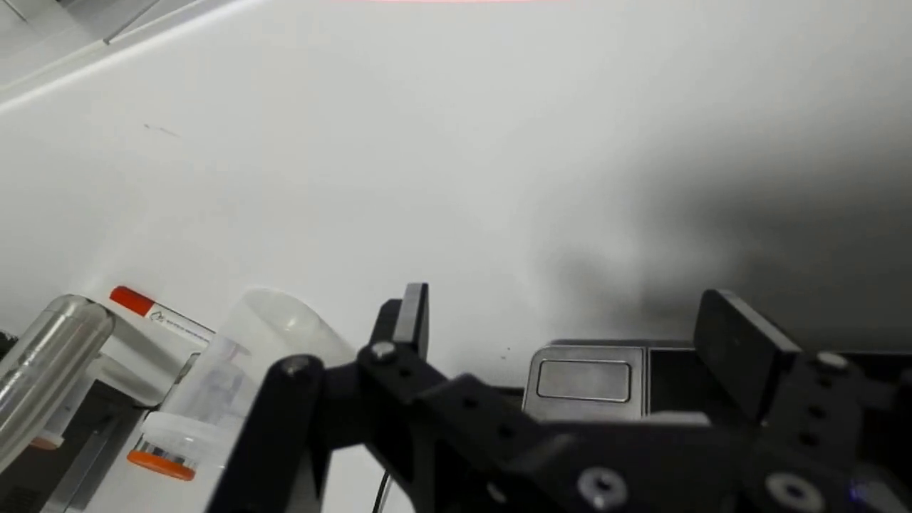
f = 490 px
**Question:** length the rectangular button at (593, 380) please
**Answer:** 5.8 centimetres.

**Question:** For the rectangular button at (593, 380), is its width over 4 centimetres? Write 1 for yes and 0 for no.
**Answer:** 0

